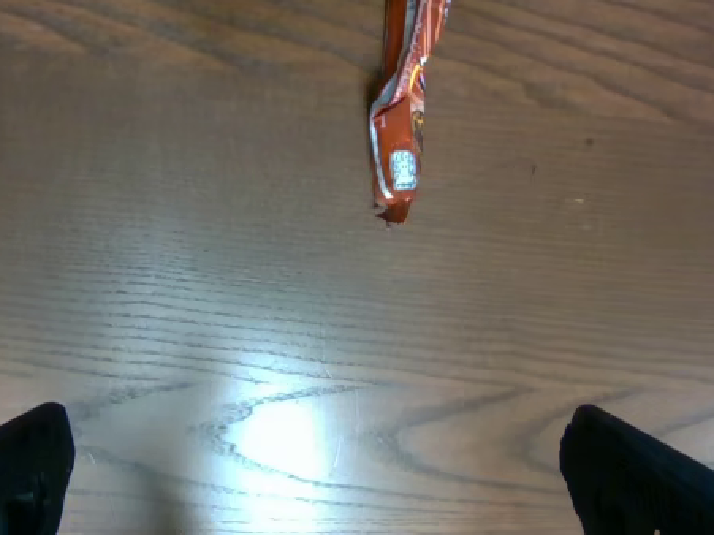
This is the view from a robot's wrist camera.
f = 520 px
Prompt: Are the gripper and the red packet at (398, 140) aligned to within 2.1 cm?
a) No
b) Yes
Response: a) No

Prompt: How far in front of the tool tip does the red packet at (398, 140) sit along the tool axis, ignoring sideways offset?
a) 31.4 cm
b) 18.2 cm
Response: b) 18.2 cm

